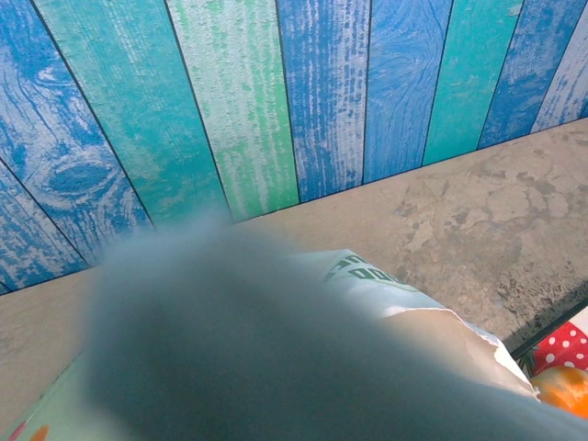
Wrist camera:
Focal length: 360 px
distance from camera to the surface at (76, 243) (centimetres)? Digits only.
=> 42.5
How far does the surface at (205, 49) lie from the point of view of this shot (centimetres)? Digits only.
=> 33.1
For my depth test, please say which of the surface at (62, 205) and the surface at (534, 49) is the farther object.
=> surface at (534, 49)
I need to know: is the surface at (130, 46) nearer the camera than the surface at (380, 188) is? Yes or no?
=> yes
